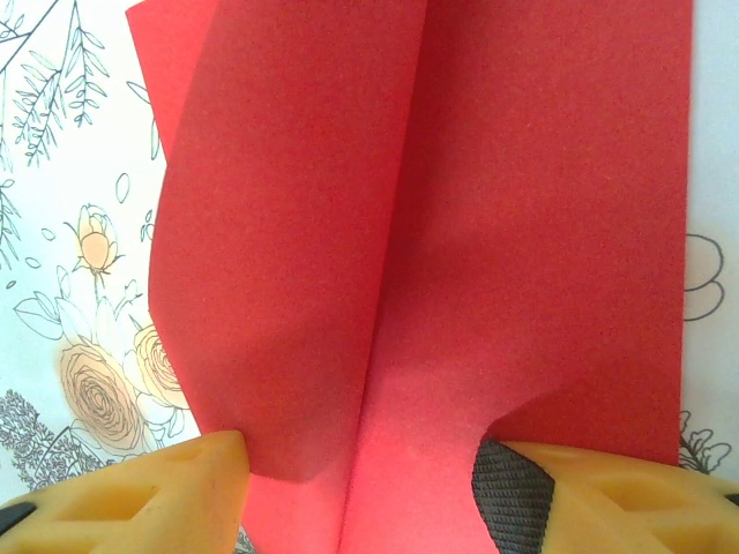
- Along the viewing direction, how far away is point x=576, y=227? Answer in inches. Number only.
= 2.4
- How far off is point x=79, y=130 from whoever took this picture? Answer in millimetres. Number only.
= 97
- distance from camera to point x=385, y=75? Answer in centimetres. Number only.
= 6.4
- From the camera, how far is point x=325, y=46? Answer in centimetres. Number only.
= 6.4
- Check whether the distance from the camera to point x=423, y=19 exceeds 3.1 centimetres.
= Yep.
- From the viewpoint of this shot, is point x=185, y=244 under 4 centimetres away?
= Nope.
